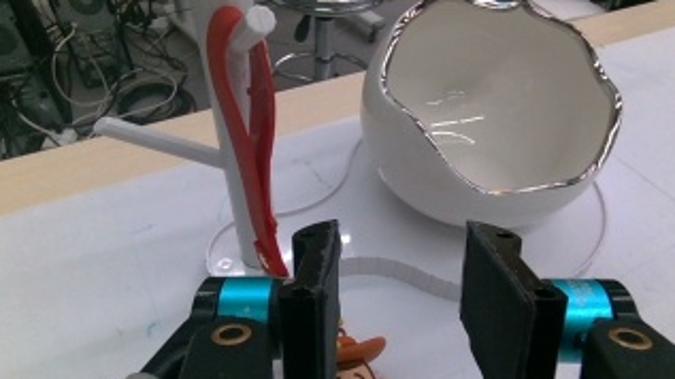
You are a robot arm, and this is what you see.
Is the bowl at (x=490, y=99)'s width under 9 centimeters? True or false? false
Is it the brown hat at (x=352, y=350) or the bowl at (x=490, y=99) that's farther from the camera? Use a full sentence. Of the brown hat at (x=352, y=350) and the bowl at (x=490, y=99), the camera is farther from the bowl.
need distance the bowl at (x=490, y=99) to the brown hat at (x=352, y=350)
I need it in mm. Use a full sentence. Measured in 3D, the distance from the bowl at (x=490, y=99) to the brown hat at (x=352, y=350) is 190 millimeters.
